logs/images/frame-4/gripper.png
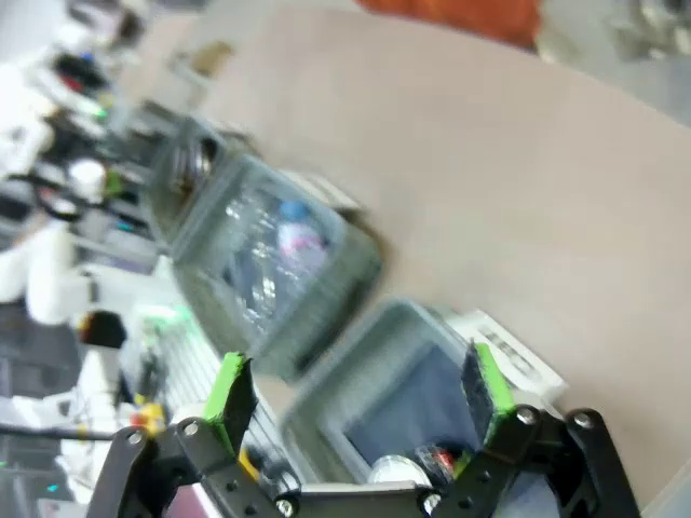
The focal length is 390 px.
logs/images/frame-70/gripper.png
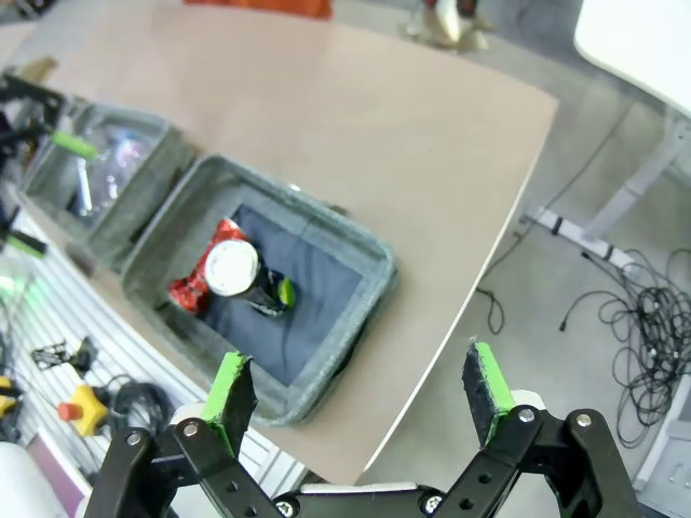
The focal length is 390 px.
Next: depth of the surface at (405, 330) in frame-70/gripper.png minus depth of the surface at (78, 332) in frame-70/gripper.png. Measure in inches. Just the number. -10.1
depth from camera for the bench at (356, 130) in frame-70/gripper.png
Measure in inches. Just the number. 20.9
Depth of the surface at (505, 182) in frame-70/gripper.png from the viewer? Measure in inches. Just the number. 18.4
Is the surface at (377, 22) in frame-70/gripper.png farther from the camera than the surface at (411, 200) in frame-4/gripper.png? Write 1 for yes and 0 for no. 1
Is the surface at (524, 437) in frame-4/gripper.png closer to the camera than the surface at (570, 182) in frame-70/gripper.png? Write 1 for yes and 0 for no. 1
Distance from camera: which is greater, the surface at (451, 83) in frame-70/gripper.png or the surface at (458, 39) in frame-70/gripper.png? surface at (458, 39) in frame-70/gripper.png
